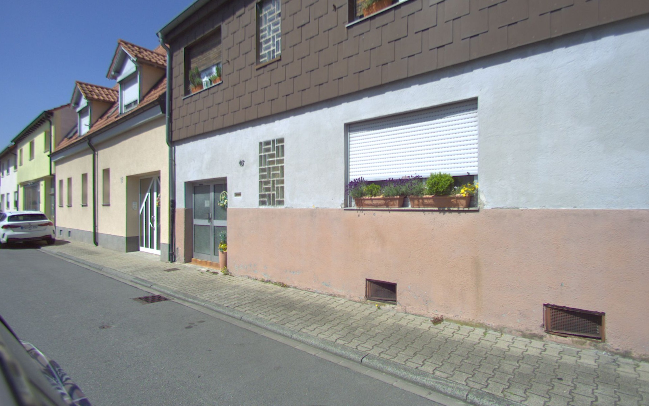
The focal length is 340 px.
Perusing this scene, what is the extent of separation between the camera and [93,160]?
13040 millimetres

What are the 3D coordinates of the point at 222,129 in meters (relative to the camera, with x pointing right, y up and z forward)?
(-2.14, 1.56, 7.49)

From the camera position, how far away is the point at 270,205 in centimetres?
657

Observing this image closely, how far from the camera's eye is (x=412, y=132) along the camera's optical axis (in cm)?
466

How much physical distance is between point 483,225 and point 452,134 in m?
1.18

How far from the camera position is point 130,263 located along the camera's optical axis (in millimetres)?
9346

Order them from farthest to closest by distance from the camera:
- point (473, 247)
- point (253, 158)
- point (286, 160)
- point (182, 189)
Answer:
point (182, 189) → point (253, 158) → point (286, 160) → point (473, 247)

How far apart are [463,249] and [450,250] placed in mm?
172

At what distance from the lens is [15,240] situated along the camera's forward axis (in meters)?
13.2

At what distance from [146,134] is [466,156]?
9.15 metres

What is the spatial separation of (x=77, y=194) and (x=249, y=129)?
12.4 metres

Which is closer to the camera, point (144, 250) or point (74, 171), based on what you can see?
point (144, 250)

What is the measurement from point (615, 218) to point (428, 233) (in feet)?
6.01

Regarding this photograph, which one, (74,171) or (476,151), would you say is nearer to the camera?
(476,151)

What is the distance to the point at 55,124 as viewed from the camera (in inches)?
705

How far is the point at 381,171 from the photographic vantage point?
4.96 m

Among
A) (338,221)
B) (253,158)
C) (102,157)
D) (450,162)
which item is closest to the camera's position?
(450,162)

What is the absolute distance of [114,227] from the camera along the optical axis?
11.8 meters

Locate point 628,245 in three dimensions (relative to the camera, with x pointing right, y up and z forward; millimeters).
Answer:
(2841, -390, 3103)

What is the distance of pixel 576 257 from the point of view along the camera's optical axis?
3.34 metres

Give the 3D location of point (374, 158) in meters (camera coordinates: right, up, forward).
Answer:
(0.82, 0.63, 5.07)

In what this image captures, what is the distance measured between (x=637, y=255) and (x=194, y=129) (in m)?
8.08

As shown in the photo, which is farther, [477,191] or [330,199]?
[330,199]
